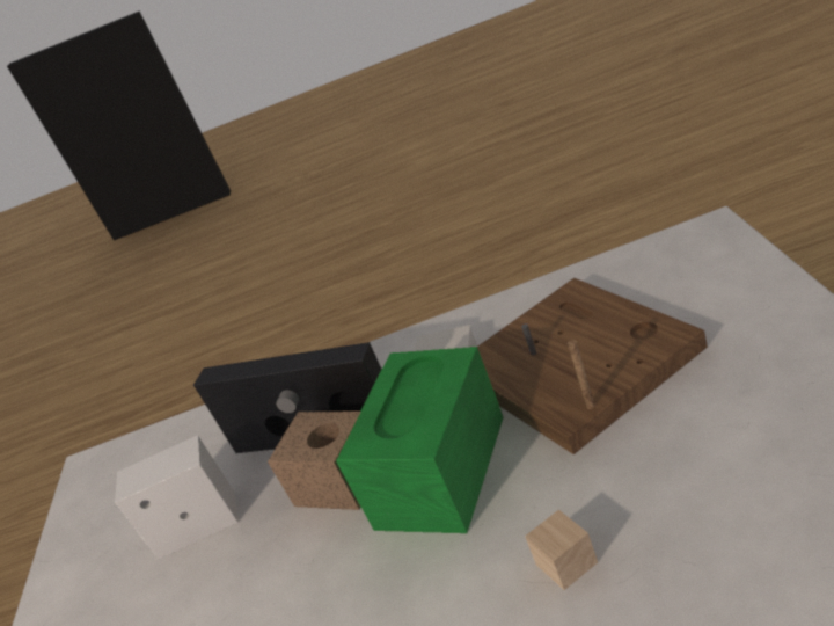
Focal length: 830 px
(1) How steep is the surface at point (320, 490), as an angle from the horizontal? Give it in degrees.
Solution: 90 degrees
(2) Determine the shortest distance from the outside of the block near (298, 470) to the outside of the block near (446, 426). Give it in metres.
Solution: 0.019m
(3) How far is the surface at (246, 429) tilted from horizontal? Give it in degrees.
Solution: 90 degrees
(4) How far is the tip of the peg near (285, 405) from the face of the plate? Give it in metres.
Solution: 0.010m
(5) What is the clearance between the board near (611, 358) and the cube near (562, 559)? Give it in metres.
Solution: 0.078m
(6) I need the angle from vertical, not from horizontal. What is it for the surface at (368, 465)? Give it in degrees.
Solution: 3 degrees
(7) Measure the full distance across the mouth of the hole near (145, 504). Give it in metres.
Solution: 0.009m
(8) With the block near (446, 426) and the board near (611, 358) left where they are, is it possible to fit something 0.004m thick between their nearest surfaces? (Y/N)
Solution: Y
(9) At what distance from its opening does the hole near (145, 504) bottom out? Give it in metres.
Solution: 0.007m
